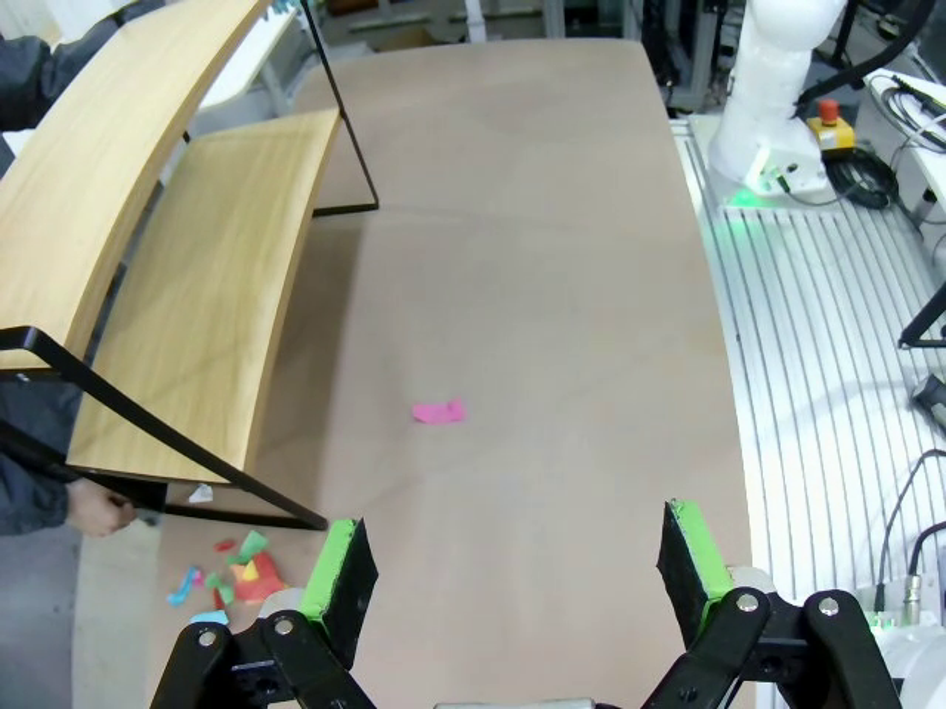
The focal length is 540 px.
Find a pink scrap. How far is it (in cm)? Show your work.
Pixel: (451, 412)
Opposite edges: (413, 416), (464, 409)
Span in pixels = sqrt((464 - 413)^2 + (416 - 409)^2) = 51 px
Real span: about 5.1 cm
Distance = focal length * real span / span in pixels = 540 * 5.1 / 51 = 54.0 cm
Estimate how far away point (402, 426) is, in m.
0.520
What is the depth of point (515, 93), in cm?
75.1
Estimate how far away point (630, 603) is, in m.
0.420
